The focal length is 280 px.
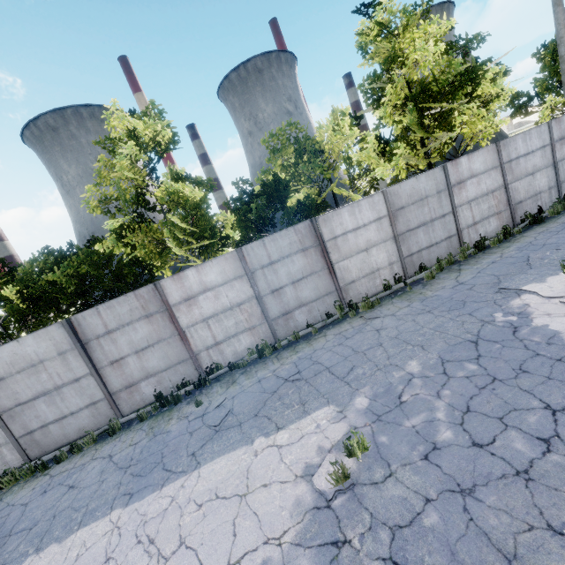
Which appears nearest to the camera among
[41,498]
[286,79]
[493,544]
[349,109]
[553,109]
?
[493,544]

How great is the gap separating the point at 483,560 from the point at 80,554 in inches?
249

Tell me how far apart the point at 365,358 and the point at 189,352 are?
19.4 feet

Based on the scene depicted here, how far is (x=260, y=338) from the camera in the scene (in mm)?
10305

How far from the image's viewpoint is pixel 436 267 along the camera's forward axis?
11.0 m

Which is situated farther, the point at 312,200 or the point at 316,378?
the point at 312,200

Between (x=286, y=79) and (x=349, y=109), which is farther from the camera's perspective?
(x=286, y=79)

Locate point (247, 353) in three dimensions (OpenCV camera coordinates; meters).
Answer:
(-1.22, 2.48, 9.87)

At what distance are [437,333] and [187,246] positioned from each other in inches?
347

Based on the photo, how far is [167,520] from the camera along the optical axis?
16.4ft

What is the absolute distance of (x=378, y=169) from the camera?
14.6 metres

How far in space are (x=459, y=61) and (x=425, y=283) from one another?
8.75m

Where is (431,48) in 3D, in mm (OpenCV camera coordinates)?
(6187, -9712, 11750)

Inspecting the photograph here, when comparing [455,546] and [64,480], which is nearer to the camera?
[455,546]

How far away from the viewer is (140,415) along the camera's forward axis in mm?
8797

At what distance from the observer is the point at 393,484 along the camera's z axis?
4.11 meters

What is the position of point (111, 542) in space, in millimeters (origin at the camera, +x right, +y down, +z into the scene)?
(-3023, 4602, 5000)

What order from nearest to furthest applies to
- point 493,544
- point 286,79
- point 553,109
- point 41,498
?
point 493,544
point 41,498
point 553,109
point 286,79

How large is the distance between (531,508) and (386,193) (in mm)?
9398

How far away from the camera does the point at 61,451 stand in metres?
8.71

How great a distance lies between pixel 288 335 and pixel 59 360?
7.38 metres

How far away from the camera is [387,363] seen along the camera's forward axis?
22.4 feet

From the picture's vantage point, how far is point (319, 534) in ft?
12.6
